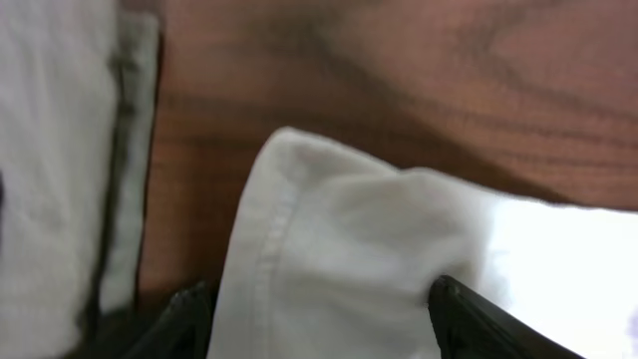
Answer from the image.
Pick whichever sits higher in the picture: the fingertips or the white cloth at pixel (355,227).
the white cloth at pixel (355,227)
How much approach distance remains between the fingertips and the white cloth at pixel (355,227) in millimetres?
33 millimetres
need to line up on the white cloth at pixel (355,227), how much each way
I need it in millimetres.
14 millimetres to the right, 1 millimetre up
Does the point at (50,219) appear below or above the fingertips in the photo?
above
